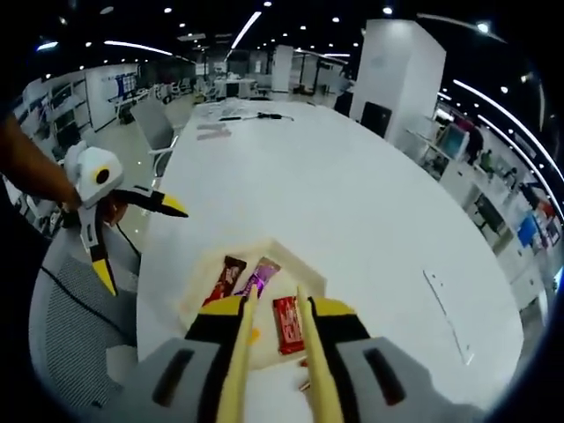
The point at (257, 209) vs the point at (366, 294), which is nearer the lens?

The point at (366, 294).

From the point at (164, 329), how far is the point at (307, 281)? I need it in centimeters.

24.3 cm.

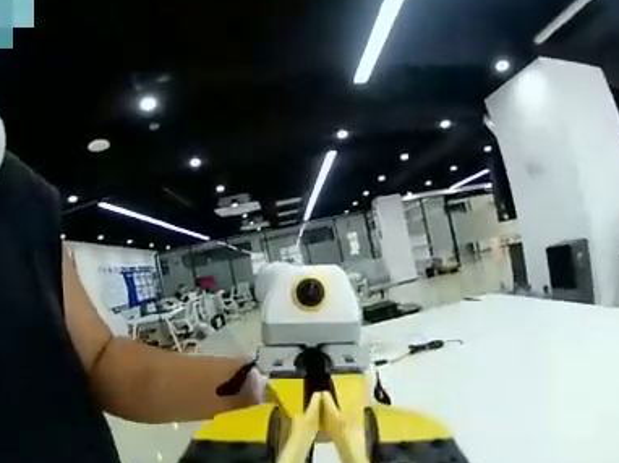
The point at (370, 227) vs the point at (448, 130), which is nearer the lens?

The point at (448, 130).

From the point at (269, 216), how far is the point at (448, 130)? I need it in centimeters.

292.0 cm.

